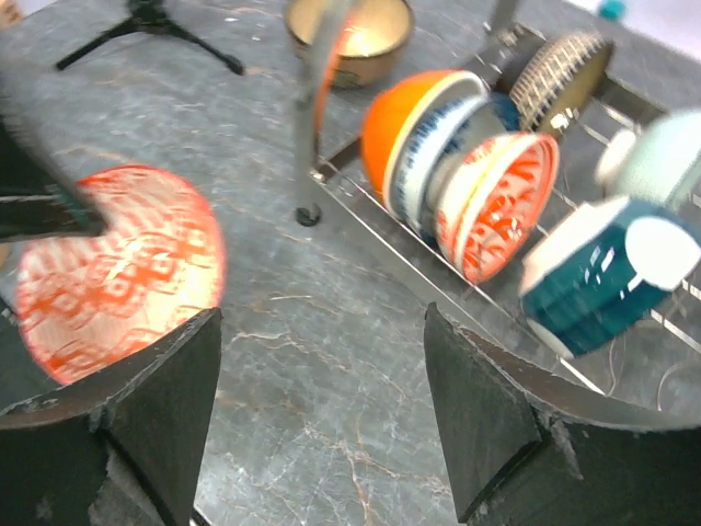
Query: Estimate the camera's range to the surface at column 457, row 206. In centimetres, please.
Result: Approx. 31.1 centimetres
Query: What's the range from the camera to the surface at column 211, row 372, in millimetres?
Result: Approx. 134 millimetres
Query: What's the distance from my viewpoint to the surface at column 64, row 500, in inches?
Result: Approx. 2.3 inches
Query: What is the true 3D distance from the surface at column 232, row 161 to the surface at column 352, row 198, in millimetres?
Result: Approx. 124 millimetres
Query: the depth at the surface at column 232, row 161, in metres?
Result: Approx. 0.461 metres
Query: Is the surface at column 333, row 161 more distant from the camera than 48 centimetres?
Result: Nope
